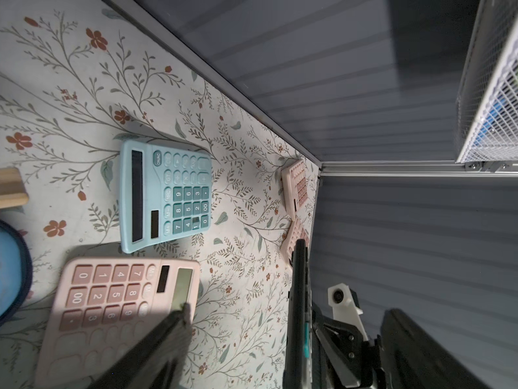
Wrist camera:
Input: Does the teal calculator lie on the left-hand or right-hand side of the gripper?
Output: left
Input: remaining end effector advance to the teal calculator? In millimeters, please. Just the number.
Output: 195
